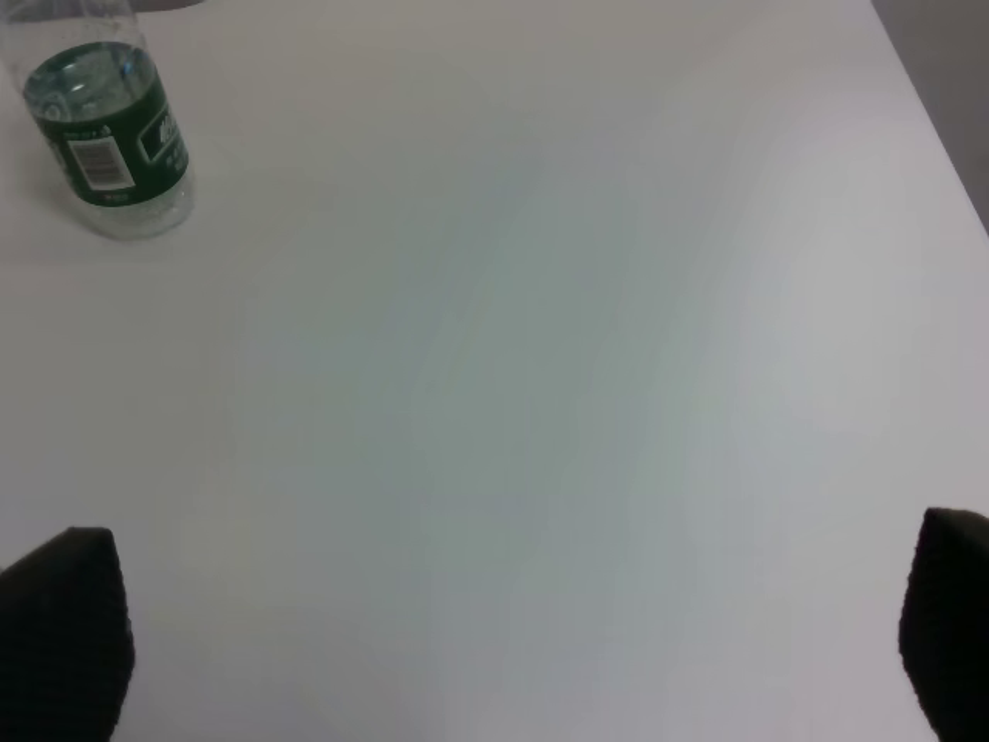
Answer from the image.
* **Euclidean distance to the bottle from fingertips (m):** 0.355
